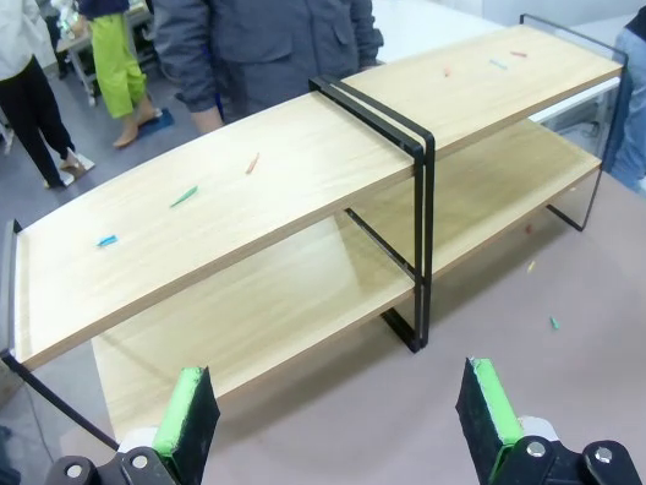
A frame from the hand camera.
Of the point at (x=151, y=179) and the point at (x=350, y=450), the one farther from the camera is the point at (x=350, y=450).
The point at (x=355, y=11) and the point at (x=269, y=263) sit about 56.8 centimeters from each other.
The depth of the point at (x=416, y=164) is 39.9 centimeters.
